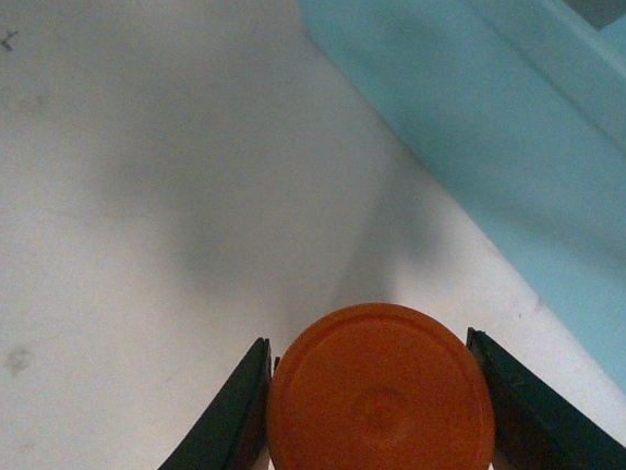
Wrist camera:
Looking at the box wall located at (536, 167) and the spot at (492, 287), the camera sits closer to the box wall located at (536, 167).
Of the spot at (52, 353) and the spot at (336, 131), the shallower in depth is the spot at (52, 353).
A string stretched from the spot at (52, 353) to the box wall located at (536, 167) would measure 0.178 m.
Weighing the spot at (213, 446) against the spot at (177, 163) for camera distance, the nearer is the spot at (213, 446).
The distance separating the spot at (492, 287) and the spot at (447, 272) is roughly 0.019 m.
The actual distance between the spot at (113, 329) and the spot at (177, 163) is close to 0.073 m.
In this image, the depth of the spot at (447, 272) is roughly 0.177 m.
